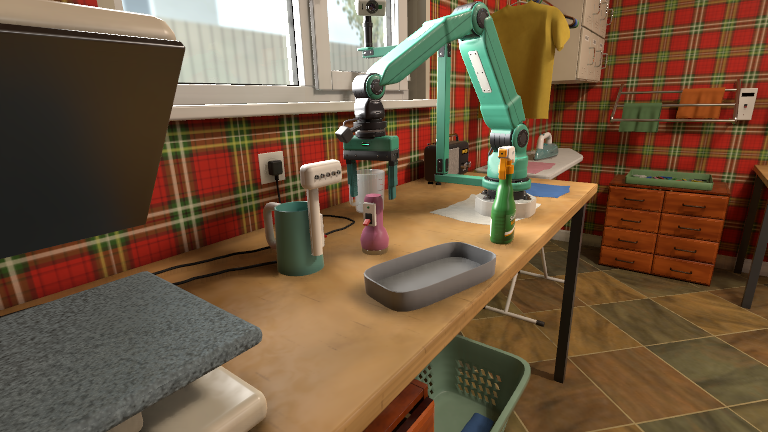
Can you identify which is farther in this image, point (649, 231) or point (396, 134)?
point (649, 231)

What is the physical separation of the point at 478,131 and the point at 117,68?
197.5 cm

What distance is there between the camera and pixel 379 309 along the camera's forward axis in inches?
25.57

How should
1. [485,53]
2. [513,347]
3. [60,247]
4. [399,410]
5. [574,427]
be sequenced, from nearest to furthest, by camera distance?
1. [399,410]
2. [60,247]
3. [485,53]
4. [574,427]
5. [513,347]

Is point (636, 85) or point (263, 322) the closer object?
point (263, 322)

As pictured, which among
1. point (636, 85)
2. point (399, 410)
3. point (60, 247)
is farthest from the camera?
point (636, 85)

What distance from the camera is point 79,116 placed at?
0.36 metres

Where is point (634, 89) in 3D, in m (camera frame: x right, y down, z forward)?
(1.860, -0.939, 2.938)

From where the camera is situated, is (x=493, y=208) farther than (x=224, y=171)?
No

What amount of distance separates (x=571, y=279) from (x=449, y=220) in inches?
32.12

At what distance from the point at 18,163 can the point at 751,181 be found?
3646 millimetres

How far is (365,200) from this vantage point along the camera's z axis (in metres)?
0.86

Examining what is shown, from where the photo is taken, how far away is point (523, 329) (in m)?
2.18

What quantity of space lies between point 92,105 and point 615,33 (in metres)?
3.47

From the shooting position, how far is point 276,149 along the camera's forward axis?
109.7 centimetres

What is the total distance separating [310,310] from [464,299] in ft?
0.85

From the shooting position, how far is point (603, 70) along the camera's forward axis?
3.02 metres

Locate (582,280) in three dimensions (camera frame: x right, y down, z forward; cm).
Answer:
(137.5, 44.7, 274.2)

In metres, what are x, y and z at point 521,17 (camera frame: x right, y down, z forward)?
(0.614, -0.887, 1.768)

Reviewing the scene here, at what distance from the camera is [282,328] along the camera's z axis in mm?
602

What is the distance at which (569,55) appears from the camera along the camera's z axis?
245.6 cm

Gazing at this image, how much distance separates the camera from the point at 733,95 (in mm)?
2624

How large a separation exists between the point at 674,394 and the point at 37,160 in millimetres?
2192
